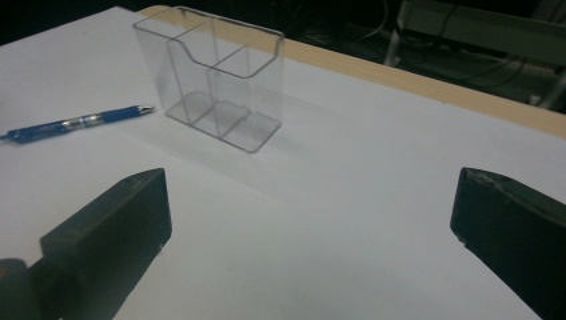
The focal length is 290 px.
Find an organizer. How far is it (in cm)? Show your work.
Position in the image: (211, 54)
Edges: (146, 61), (280, 96)
Apparent size = √((280 - 146)² + (96 - 61)²) = 138 px
Physical size ≈ 13.4 cm
Depth = focal length · physical size / apparent size = 290 · 13.4 / 138 = 28.2 cm
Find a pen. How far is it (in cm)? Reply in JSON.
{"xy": [26, 135], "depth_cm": 28.9}
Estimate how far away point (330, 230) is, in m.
0.233
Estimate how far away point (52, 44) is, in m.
0.448
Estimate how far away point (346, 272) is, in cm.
21.0
